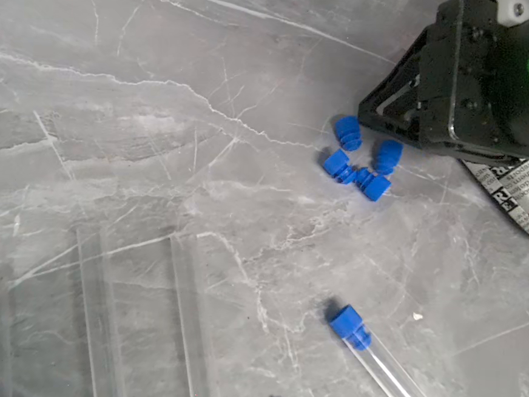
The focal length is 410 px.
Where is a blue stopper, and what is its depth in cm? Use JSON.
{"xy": [347, 323], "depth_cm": 21.9}
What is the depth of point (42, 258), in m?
0.217
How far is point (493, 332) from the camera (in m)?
0.246
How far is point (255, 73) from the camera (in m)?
0.303
